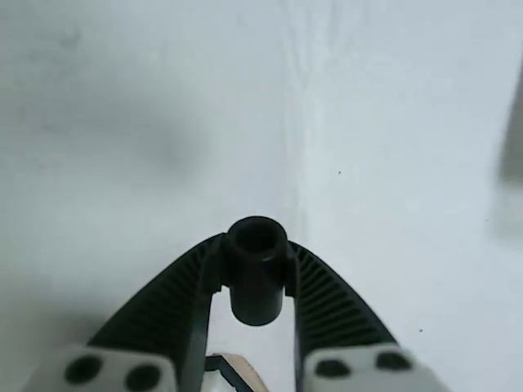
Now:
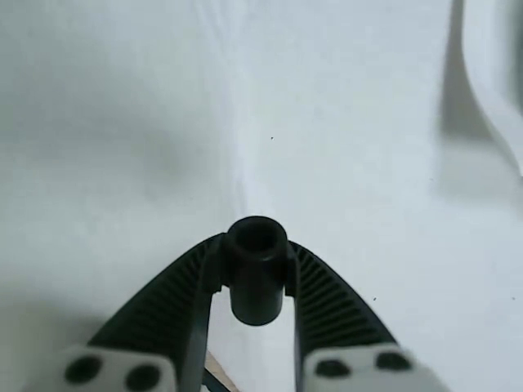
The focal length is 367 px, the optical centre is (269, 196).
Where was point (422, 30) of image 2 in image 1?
[492, 82]
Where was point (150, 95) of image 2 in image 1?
[232, 125]
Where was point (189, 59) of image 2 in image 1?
[271, 94]
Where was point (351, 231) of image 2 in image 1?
[404, 263]
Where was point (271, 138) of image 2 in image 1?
[339, 172]
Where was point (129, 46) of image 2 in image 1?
[218, 80]
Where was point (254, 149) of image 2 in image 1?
[321, 181]
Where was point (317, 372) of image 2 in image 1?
on the gripper
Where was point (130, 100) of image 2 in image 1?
[212, 129]
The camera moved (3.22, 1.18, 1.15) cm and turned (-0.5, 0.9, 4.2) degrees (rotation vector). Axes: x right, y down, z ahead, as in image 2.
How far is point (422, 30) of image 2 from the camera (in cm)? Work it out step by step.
Same point in image 1: (492, 82)
Lens distortion: small
With the camera's turn undone = (492, 82) rotated by (0.5, -0.9, -4.2) degrees = (476, 64)
Shift in x = 476 - 422 = 54 px
Pixels from centre = 476 - 269 = 207 px
Depth = (focal length * move right - pixels from centre * move ahead) / shift = (367 * 3.22 - 207 * 1.15) / 54 = (1181.74 - 238.05) / 54 = 943.69 / 54 = 17.5 cm
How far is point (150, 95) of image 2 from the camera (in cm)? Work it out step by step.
Same point in image 1: (232, 125)
Lens distortion: small
With the camera's turn undone = (232, 125) rotated by (0.5, -0.9, -4.2) degrees = (221, 125)
Shift in x = 221 - 150 = 71 px
Pixels from centre = 221 - 269 = -48 px
Depth = (focal length * move right - pixels from centre * move ahead) / shift = (367 * 3.22 - (-48) * 1.15) / 71 = (1181.74 - (-55.2)) / 71 = 1236.94 / 71 = 17.4 cm
